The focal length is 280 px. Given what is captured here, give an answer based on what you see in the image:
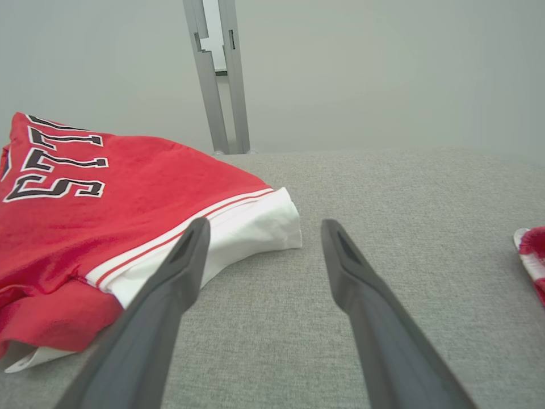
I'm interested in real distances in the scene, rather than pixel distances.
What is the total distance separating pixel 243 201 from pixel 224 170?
0.177ft

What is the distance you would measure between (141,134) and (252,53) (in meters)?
0.344

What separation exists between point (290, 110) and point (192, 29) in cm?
26.5

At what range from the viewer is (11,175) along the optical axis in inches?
7.89

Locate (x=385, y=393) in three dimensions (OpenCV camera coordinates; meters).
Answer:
(0.024, 0.040, 0.059)

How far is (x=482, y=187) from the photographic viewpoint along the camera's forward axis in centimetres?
29.9

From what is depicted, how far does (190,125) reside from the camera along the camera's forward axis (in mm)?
679

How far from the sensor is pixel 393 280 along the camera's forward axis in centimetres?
20.3

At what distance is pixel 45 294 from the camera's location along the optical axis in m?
0.168

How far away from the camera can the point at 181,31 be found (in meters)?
0.561

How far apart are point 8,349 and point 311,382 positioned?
19.3 cm

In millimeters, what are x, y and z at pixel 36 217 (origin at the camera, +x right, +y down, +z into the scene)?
(-168, 9, 187)

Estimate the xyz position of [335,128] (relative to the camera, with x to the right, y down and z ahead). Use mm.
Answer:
(146, -177, 666)

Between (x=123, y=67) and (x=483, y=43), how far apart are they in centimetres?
75.1

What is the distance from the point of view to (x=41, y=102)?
0.650 m

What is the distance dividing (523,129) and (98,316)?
88.5 cm

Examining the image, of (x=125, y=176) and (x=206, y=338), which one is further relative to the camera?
(x=125, y=176)

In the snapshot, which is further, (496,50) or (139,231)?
(496,50)

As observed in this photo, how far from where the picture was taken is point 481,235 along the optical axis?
23.8 centimetres

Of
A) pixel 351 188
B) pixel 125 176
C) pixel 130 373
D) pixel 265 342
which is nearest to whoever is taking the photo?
pixel 130 373

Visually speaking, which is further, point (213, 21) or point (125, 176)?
point (213, 21)

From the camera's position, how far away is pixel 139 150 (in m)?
0.264

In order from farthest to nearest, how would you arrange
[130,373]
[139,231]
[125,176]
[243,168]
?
1. [243,168]
2. [125,176]
3. [139,231]
4. [130,373]
